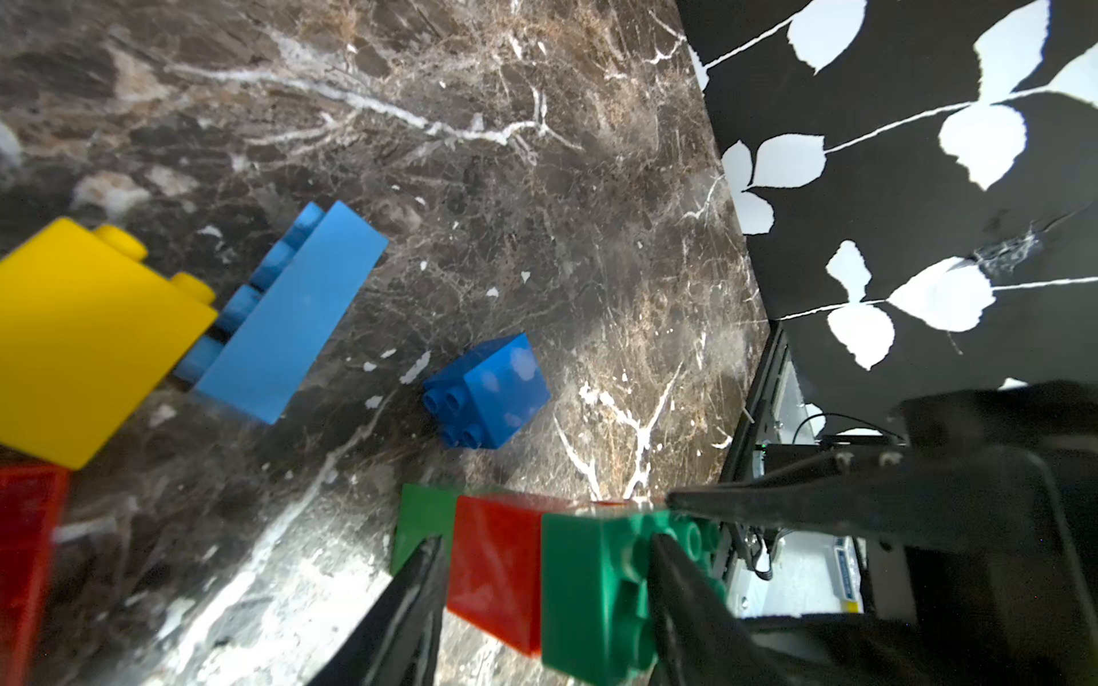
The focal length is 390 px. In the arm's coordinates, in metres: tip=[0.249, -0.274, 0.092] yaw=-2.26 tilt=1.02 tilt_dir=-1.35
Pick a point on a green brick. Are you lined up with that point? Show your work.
Green brick: pixel (596, 625)
Where the gripper would land if lowered vertically: (534, 549)
Error right in the image ≈ 0.004 m
Error up in the image ≈ -0.013 m
Image right, in the arm's axes = (cos(yaw), sin(yaw)) = (cos(-2.26), sin(-2.26)) = (-0.636, -0.772)
Image up, in the arm's axes = (-sin(yaw), cos(yaw)) = (0.772, -0.636)
Move = error right × image right + error up × image up = 0.004 × (-0.636, -0.772) + (-0.013) × (0.772, -0.636) = (-0.013, 0.005) m
New position = tip + move = (0.249, -0.274) + (-0.013, 0.005) = (0.236, -0.269) m
Distance to move = √((-0.013)² + 0.005²) = 0.014 m
Lined up (within 0.02 m)? 0.014 < 0.02, so yes
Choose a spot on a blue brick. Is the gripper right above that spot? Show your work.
Blue brick: pixel (489, 391)
Where the gripper would land if lowered vertically: (534, 549)
Error right in the image ≈ 0.020 m (measured parallel to the ground, though from here the point appears left of the landing spot)
Error up in the image ≈ 0.043 m
Image right, in the arm's axes = (cos(yaw), sin(yaw)) = (cos(-2.26), sin(-2.26)) = (-0.636, -0.772)
Image up, in the arm's axes = (-sin(yaw), cos(yaw)) = (0.772, -0.636)
Move = error right × image right + error up × image up = 0.020 × (-0.636, -0.772) + 0.043 × (0.772, -0.636) = (0.020, -0.043) m
New position = tip + move = (0.249, -0.274) + (0.020, -0.043) = (0.269, -0.317) m
Distance to move = √(0.020² + (-0.043)²) = 0.047 m
Lined up (within 0.02 m)? 0.047 ≥ 0.02, so no
